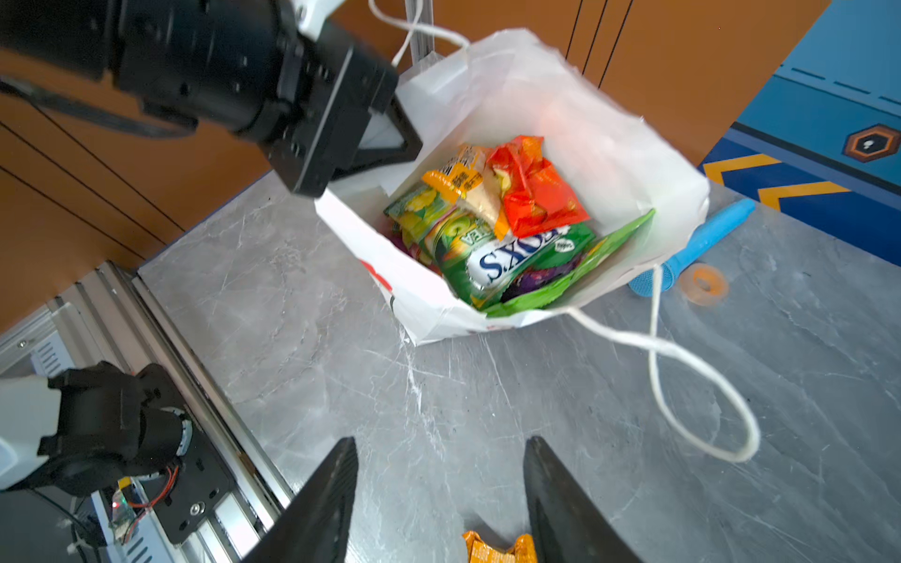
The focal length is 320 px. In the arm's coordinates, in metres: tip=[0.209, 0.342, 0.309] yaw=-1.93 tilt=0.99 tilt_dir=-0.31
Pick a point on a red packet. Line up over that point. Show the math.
Red packet: pixel (542, 206)
Spot straight below the gripper: (456, 464)
Gap right in the picture ≈ 0.077 m
Gap up in the picture ≈ 0.161 m
Picture right, in the arm's axes = (cos(yaw), sin(yaw)) = (cos(-1.93), sin(-1.93)) = (-0.352, -0.936)
Picture up, in the arm's axes = (-sin(yaw), cos(yaw)) = (0.936, -0.352)
Move = gap right × picture right + gap up × picture up = 0.077 × (-0.352, -0.936) + 0.161 × (0.936, -0.352) = (0.124, -0.129) m
Target = tip + move = (0.209, 0.342) + (0.124, -0.129) = (0.333, 0.213) m
Length of the move = √(0.124² + (-0.129)²) = 0.179 m
Lined up already (within 0.02 m)? 0.179 ≥ 0.02, so no
